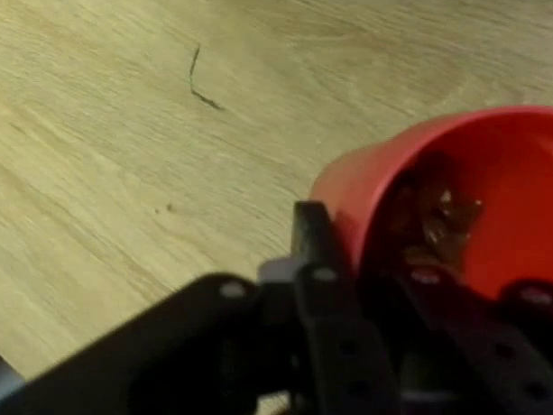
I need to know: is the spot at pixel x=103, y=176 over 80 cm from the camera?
No.
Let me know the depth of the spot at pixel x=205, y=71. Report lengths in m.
About 0.363 m.
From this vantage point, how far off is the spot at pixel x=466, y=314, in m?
About 0.118 m.
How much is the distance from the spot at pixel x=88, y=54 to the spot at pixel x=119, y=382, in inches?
About 13.6 in.
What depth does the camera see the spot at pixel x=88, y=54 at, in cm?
About 40.3 cm.
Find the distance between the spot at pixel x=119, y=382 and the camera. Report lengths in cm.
About 9.5 cm.
